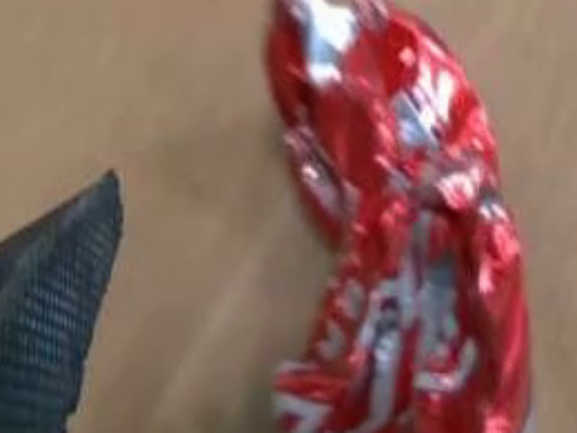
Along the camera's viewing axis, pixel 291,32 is 19cm out.
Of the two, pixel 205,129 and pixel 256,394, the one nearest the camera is pixel 256,394.
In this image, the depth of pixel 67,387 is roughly 10cm.
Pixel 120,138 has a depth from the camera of 26cm.
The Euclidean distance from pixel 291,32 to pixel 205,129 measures 7cm.
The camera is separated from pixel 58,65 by 27cm.
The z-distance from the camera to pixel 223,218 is 24cm.
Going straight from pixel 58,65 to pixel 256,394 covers 13cm.
